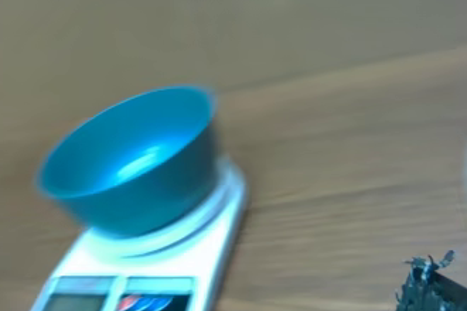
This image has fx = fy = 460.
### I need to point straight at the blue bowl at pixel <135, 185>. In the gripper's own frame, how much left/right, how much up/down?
The sideways and vertical offset from the gripper's axis to the blue bowl at pixel <135, 185> is 1.3 in to the left and 4.3 in down.

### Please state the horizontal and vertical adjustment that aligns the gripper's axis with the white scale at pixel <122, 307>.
To center the white scale at pixel <122, 307> on the tool axis, the gripper moves 1.8 in to the left and 7.8 in down.

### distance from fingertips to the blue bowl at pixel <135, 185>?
About 9.4 in from the blue bowl at pixel <135, 185>.

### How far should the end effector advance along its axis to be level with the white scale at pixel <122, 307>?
Approx. 7.2 in.

